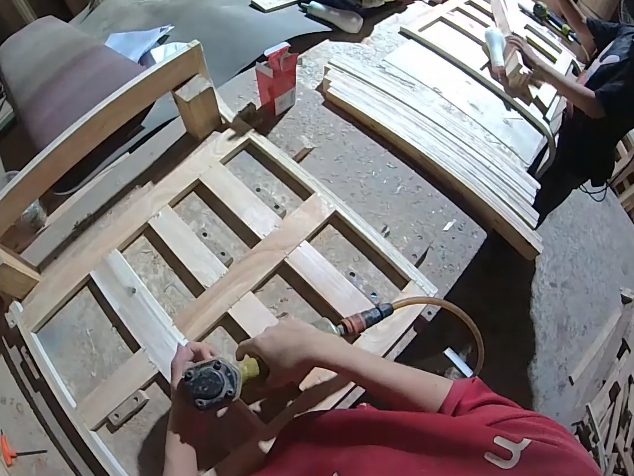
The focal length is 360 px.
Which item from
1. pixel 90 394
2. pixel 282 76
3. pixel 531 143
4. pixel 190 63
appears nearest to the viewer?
pixel 90 394

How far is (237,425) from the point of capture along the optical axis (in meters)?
0.490

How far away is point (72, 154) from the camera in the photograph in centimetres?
51.2

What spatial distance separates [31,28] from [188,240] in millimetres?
1060

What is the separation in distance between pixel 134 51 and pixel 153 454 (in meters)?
1.010

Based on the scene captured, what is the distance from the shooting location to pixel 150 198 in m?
0.631

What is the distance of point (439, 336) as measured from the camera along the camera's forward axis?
4.116 feet

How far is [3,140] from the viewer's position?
143.6 cm

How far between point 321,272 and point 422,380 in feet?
0.908

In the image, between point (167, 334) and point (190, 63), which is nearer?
point (167, 334)

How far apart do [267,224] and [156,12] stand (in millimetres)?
885

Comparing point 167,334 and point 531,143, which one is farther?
point 531,143

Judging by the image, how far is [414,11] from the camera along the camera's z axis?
105.4cm

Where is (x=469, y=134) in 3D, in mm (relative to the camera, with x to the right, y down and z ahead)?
(373, -243, 766)

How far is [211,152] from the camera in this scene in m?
0.674

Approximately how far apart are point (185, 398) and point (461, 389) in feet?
1.084

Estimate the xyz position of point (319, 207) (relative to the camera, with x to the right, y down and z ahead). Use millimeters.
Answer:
(5, -55, 641)

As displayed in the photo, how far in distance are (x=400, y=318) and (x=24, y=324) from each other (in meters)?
0.708

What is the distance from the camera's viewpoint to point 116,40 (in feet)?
2.998

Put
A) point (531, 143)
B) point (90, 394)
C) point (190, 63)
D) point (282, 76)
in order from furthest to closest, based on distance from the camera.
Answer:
point (531, 143) > point (282, 76) > point (190, 63) > point (90, 394)

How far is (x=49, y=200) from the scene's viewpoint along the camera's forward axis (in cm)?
63.7

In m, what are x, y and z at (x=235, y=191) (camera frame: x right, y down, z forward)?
(-0.148, -0.086, 0.637)
